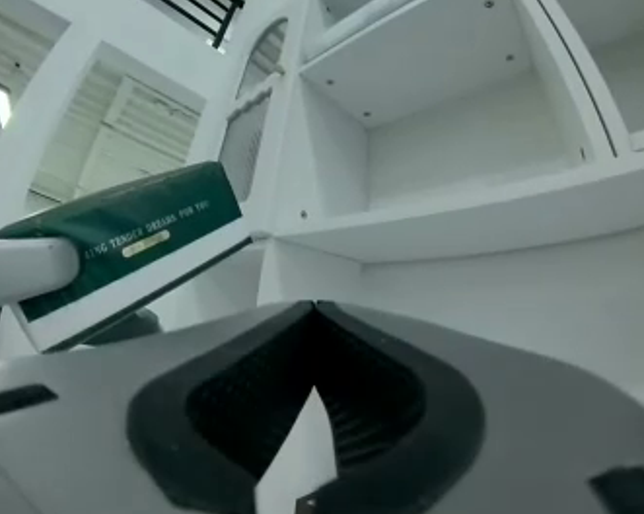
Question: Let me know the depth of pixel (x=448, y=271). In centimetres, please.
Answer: 48.0 cm

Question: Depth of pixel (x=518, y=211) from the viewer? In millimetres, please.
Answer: 243 mm

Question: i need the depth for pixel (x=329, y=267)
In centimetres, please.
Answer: 50.9 cm

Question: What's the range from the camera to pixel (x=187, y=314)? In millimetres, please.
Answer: 598 mm

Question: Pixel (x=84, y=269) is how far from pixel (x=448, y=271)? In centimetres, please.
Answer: 47.9 cm

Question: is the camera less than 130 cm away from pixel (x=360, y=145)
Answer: Yep

